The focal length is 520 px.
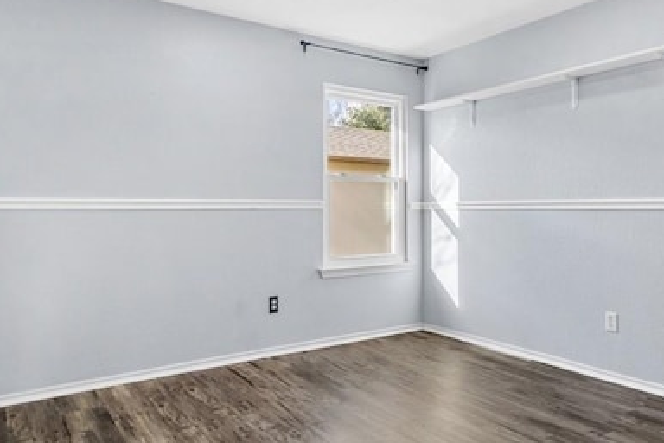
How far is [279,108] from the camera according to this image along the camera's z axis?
3959mm

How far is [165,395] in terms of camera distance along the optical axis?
3.09m

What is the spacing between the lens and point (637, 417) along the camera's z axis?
2612mm

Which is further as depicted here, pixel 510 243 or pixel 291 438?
pixel 510 243

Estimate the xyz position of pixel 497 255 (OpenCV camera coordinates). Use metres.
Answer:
(1.28, 0.26, 3.96)

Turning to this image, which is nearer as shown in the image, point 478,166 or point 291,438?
point 291,438

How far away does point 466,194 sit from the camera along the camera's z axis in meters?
4.24

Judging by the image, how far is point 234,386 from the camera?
3.22m

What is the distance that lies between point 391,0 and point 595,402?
2.75 m

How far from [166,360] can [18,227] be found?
1203 millimetres

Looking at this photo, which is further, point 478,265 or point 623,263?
point 478,265

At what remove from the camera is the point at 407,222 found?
4652 mm

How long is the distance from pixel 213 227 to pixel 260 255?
1.33 ft

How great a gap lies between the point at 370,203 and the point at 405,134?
27.5 inches

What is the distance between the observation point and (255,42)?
12.6 ft

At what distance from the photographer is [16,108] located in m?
3.05

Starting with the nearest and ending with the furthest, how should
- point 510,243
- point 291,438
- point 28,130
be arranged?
point 291,438 → point 28,130 → point 510,243

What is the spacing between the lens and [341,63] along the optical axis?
168 inches

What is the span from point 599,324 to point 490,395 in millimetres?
920

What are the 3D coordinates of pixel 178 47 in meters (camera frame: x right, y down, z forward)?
(-1.01, -1.16, 3.56)

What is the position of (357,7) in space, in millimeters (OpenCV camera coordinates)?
(176, -1429, 3520)

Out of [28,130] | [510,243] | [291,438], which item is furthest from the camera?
[510,243]

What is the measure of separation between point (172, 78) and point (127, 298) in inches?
57.6
